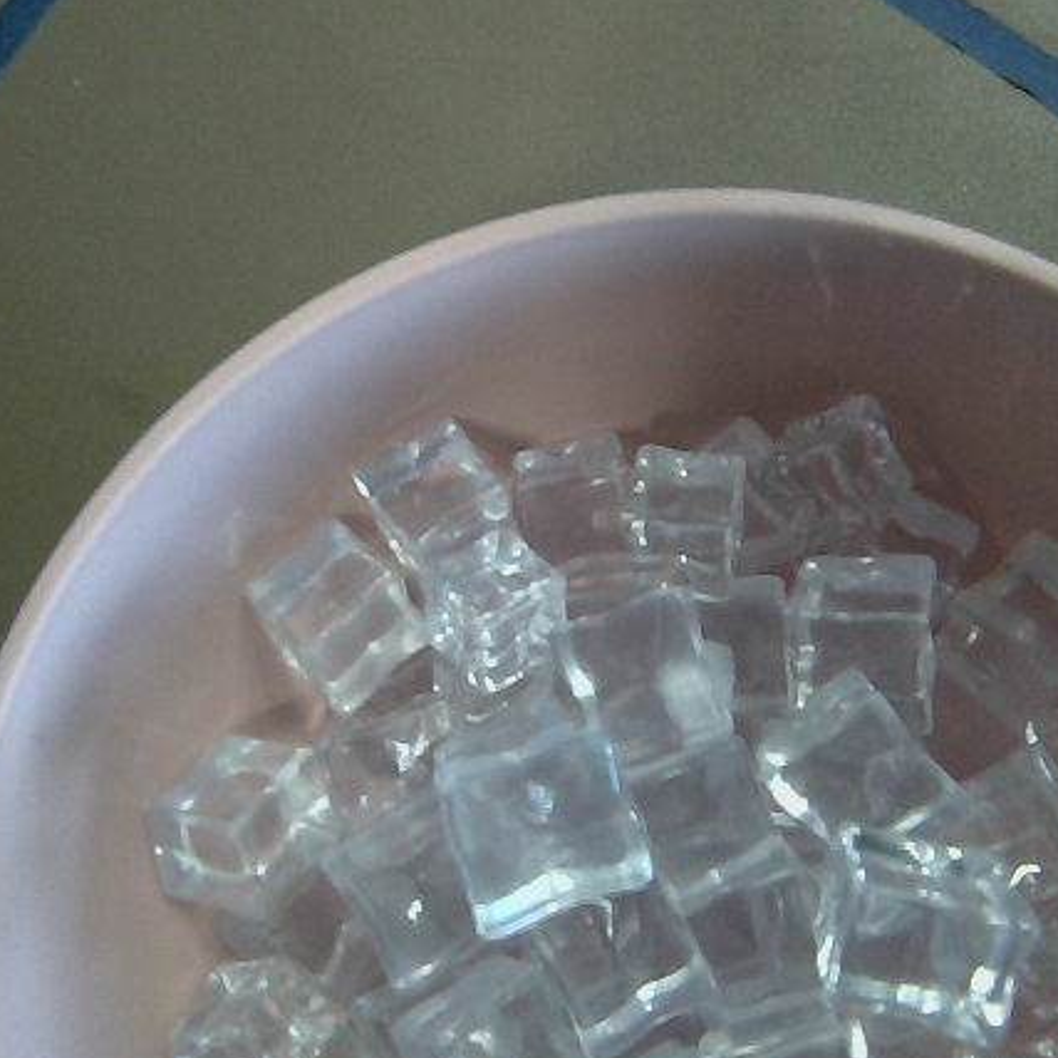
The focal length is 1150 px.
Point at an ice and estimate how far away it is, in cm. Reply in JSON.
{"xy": [340, 618], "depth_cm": 19.8}
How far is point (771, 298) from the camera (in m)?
0.169
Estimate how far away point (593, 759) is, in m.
0.182
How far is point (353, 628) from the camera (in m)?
0.199
